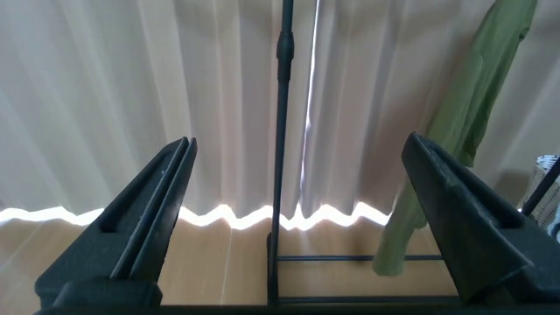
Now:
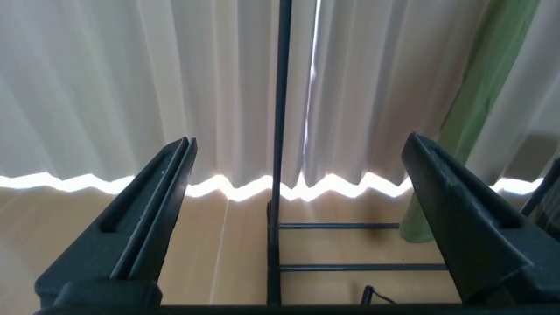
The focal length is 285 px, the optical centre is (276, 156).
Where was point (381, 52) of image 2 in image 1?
[370, 104]
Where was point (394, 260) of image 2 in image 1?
[382, 289]
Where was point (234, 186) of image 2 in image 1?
[238, 217]
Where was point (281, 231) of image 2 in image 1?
[280, 263]
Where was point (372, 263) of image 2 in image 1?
[362, 293]
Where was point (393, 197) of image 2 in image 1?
[383, 225]
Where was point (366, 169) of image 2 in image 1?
[358, 199]
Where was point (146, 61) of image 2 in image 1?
[157, 113]
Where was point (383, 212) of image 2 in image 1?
[374, 241]
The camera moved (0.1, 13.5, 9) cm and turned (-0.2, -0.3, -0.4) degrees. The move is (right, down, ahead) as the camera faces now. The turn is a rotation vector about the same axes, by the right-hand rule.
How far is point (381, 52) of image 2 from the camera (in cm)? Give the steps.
Same point in image 1: (370, 104)
Lens distortion: small
With the camera's turn undone = (370, 104) rotated by (0.2, 0.3, 0.4) degrees = (372, 104)
Parallax in y = 104 − 52 = 52 px
Pixels from centre = 104 − 156 = -52 px
Depth = (focal length × move down − pixels from centre × move ahead) / parallax = (285 × 13.5 − (-52) × 9) / 52 = (3847.5 − (-468)) / 52 = 4315.5 / 52 = 83.0 cm
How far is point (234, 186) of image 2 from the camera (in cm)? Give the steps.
Same point in image 1: (238, 217)
Lens distortion: small
With the camera's turn undone = (238, 217) rotated by (0.2, 0.3, 0.4) degrees = (239, 216)
Parallax in y = 216 − 186 = 30 px
Pixels from centre = 216 − 156 = 60 px
Depth = (focal length × move down − pixels from centre × move ahead) / parallax = (285 × 13.5 − 60 × 9) / 30 = (3847.5 − 540) / 30 = 3307.5 / 30 = 110.2 cm
